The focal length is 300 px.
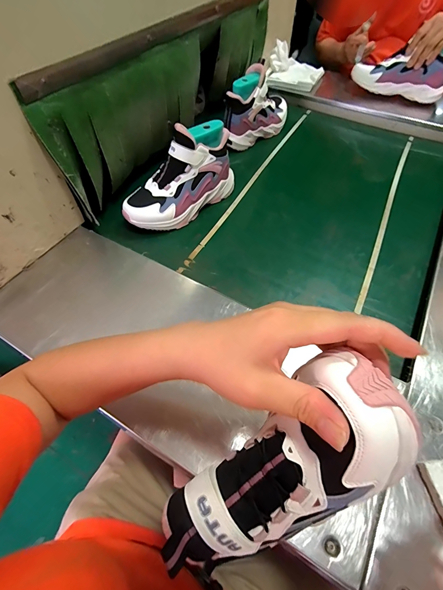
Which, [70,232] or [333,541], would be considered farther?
[70,232]

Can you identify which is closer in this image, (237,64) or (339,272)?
(339,272)

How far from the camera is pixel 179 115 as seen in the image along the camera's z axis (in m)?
0.692

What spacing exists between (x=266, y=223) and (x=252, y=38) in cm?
60.5

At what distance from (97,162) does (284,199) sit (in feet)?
1.324

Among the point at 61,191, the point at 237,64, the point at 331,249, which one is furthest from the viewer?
the point at 237,64

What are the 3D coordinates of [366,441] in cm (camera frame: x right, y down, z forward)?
(7.7, 7.8, 15.8)

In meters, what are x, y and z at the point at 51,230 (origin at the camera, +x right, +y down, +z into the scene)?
(-0.305, -0.115, 0.532)

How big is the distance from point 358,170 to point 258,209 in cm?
53.3

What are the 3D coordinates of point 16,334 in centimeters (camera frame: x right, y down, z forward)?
(-31.7, 6.1, 46.0)

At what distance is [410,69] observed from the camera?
0.822 meters

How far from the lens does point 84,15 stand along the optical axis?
0.442 m

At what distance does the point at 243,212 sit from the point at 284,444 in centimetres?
53.3

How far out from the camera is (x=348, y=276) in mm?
548

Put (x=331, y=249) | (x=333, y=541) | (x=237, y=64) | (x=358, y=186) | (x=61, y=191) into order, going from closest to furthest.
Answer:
(x=333, y=541), (x=61, y=191), (x=331, y=249), (x=237, y=64), (x=358, y=186)

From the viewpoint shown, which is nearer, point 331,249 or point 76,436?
point 331,249

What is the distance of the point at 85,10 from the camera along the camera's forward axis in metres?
0.440

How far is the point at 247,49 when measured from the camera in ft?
2.718

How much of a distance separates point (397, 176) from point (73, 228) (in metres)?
0.752

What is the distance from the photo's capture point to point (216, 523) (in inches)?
7.85

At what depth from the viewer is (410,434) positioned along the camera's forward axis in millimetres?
159

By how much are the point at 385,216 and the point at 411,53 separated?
536mm

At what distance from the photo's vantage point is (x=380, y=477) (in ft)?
0.559
